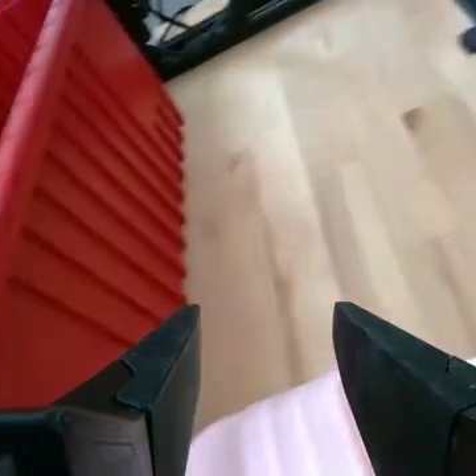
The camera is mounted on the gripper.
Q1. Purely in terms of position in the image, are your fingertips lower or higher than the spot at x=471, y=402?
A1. higher

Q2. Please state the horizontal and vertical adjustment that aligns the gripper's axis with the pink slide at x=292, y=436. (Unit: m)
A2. 0.025 right, 0.121 down

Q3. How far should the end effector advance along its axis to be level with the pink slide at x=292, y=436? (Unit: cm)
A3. 8.3

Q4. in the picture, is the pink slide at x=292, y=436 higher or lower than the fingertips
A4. lower

